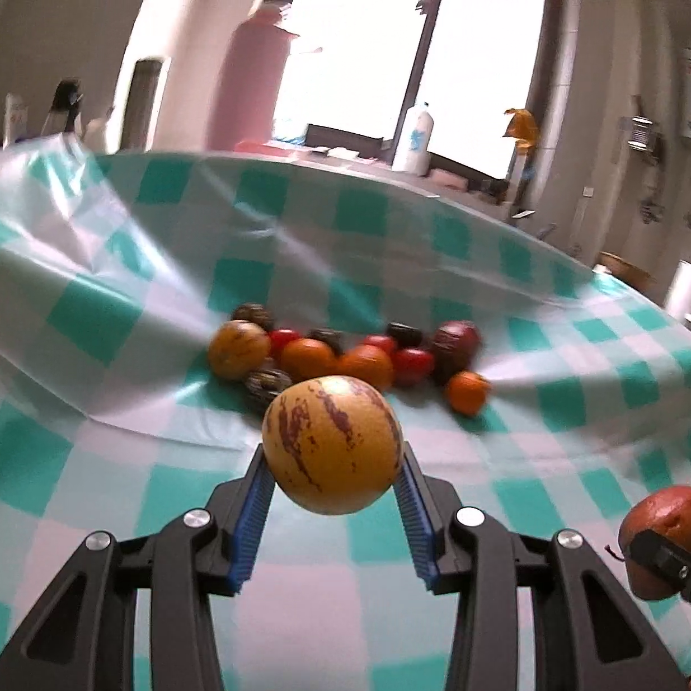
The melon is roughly 1.6 in across.
